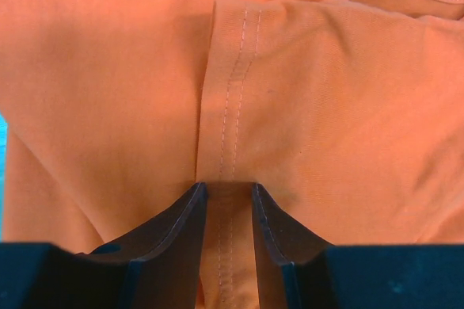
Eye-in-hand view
the orange fabric at (146,77) side relative to gripper (left/right): Left
the orange fabric at (146,77) along-axis offset from fingertips: 1.2 inches
